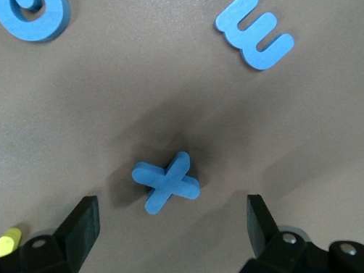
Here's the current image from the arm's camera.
Lateral offset direction of the little yellow foam letter at 9,241 relative to the TCP: left or right?
Left
